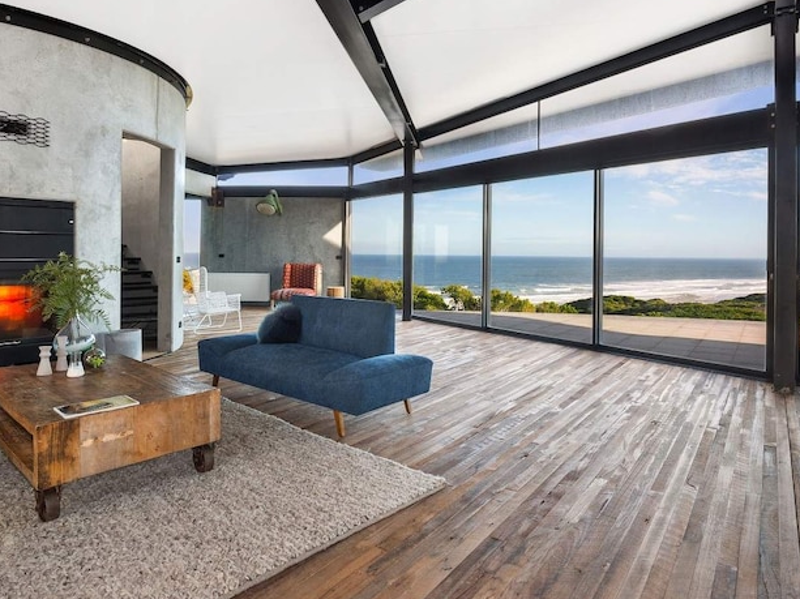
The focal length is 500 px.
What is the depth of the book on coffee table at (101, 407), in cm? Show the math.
Endpoints: (56, 413), (137, 400)
True size ~ 37.7 cm
Size in the image = sqrt((137 - 56)**2 + (413 - 400)**2) = 82 px
Depth = focal length * true size / size in the image = 500 * 37.7 / 82 = 229.9 cm
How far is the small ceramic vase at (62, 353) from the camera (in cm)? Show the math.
Endpoints: (61, 334), (61, 371)
True size ~ 22.4 cm
Size in the image = 371 - 334 = 37 px
Depth = focal length * true size / size in the image = 500 * 22.4 / 37 = 302.7 cm
